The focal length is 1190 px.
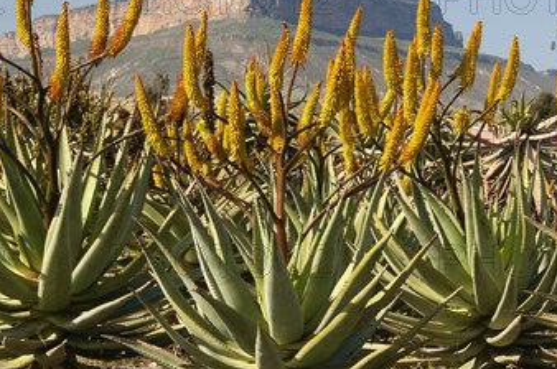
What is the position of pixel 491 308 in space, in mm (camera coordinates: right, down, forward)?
(1332, 777, 7431)

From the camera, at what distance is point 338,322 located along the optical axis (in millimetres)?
5614

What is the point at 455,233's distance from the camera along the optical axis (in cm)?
753

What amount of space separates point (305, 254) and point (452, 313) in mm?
1802

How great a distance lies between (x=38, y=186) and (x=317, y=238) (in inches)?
63.3

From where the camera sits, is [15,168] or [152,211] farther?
[152,211]

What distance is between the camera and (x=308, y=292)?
5.86m

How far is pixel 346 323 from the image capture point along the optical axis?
5669 mm

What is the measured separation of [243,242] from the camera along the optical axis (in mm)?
6260

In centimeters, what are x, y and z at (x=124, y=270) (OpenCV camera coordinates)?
(-87, 49, 667)

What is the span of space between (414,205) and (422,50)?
116 cm

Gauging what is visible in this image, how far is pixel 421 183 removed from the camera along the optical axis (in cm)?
781

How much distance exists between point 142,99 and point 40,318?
4.38 ft

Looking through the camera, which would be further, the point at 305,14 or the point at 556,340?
the point at 556,340

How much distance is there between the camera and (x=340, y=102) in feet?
20.5

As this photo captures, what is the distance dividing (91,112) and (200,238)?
15.9 ft

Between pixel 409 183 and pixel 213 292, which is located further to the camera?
pixel 409 183

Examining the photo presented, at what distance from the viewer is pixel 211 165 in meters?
9.77

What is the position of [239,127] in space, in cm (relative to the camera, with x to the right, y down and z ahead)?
(-20, -30, 616)

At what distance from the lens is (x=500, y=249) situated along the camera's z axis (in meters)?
7.57

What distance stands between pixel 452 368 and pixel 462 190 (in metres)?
1.21
